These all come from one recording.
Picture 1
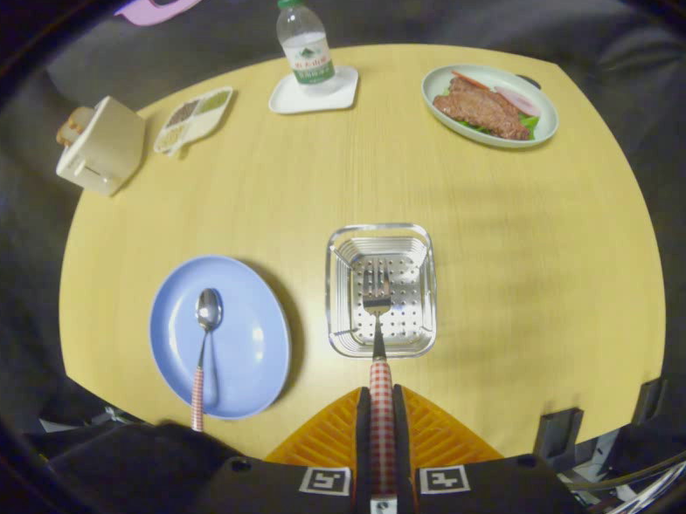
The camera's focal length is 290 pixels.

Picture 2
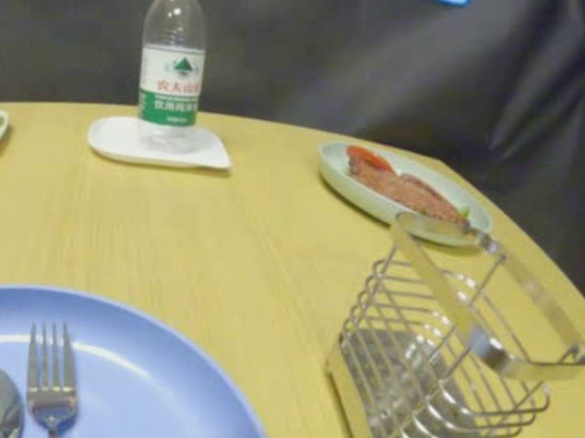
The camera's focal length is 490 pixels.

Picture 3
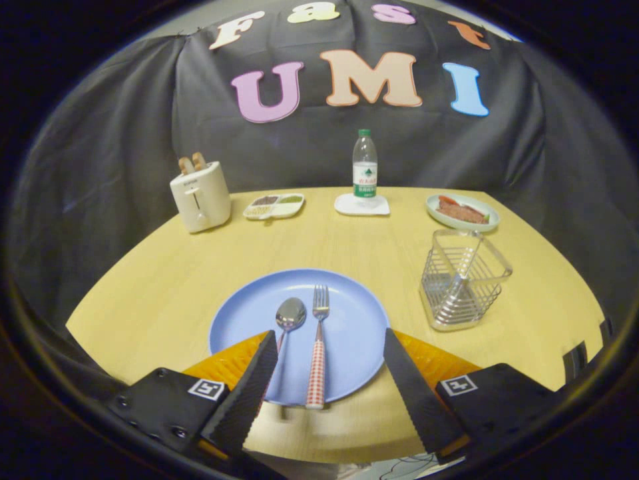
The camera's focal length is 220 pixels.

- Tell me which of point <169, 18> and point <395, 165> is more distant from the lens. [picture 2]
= point <395, 165>
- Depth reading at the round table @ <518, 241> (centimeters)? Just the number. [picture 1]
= 27.6
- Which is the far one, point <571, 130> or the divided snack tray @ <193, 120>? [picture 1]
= divided snack tray @ <193, 120>
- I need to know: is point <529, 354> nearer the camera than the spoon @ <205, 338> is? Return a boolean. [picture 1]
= true
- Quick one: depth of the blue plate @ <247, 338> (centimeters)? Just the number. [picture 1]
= 30.7
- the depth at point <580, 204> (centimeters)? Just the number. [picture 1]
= 27.0
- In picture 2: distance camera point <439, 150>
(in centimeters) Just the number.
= 89.0
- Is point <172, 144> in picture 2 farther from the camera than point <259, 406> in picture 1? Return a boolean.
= true
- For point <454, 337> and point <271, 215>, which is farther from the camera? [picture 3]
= point <271, 215>
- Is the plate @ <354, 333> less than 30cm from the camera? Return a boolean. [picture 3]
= true
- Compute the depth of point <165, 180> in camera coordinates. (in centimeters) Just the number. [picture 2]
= 44.1
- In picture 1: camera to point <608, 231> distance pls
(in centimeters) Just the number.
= 25.2
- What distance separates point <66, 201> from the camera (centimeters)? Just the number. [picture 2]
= 36.4
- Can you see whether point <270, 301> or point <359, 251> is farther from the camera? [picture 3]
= point <359, 251>
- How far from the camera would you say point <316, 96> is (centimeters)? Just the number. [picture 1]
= 38.6
